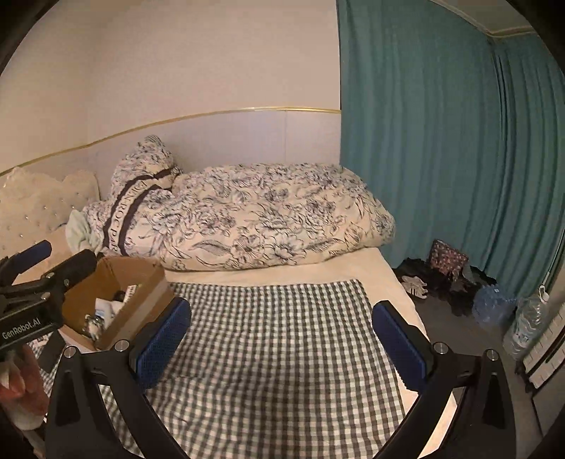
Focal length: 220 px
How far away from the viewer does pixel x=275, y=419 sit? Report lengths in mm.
about 270 millimetres
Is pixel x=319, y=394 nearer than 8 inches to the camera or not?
nope
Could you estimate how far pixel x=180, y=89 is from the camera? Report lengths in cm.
about 107.5 centimetres
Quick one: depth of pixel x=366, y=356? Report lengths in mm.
about 373 millimetres
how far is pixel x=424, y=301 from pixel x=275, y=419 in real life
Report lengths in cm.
about 146.9 centimetres
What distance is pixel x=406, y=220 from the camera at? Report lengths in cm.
about 143.6 centimetres
